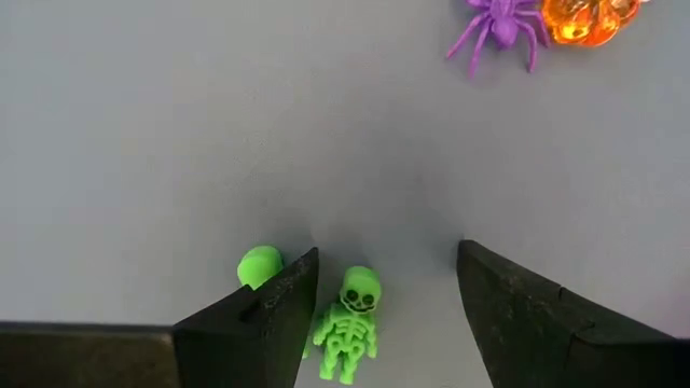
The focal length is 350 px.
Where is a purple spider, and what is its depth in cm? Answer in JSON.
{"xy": [498, 25], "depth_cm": 9.6}
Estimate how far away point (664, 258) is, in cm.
11.2
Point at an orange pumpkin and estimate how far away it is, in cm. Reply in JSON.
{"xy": [588, 17], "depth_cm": 9.3}
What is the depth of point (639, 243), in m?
0.11
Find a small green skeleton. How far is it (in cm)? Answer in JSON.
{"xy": [349, 321], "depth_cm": 10.2}
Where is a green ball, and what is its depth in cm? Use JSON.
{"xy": [259, 264], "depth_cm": 9.9}
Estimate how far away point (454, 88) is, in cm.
10.1
